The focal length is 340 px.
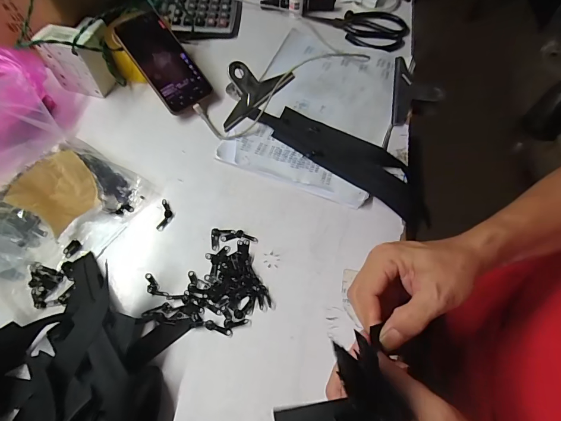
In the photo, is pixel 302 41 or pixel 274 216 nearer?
pixel 274 216

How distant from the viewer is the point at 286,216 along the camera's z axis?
0.420 m

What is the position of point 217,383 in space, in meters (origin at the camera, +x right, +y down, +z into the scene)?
(-0.063, 0.170, 0.327)

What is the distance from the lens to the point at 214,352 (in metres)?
0.341

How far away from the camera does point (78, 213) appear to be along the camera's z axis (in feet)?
1.339

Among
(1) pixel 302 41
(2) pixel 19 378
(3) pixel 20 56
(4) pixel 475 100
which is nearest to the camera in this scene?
(2) pixel 19 378

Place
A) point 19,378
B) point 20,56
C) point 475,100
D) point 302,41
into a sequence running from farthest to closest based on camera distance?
point 475,100 → point 302,41 → point 20,56 → point 19,378

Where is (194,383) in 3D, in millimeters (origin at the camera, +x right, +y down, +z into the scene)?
(-85, 170, 326)

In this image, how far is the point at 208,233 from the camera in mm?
406

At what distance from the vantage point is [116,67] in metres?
0.539

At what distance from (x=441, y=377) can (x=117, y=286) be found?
15.43 inches

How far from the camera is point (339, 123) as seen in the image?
0.495m

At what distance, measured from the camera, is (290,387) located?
326 mm

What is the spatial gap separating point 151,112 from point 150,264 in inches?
9.67

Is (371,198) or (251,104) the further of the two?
(251,104)

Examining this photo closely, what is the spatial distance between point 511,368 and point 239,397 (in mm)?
297

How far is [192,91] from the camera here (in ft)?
1.638

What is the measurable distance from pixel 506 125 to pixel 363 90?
170.5 centimetres

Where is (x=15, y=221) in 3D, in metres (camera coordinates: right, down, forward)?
(-0.283, 0.012, 0.340)

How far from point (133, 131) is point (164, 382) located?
13.76 inches

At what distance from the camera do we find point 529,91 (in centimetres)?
179.7

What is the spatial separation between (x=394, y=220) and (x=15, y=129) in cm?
52.0

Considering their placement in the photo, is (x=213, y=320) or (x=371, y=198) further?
(x=371, y=198)
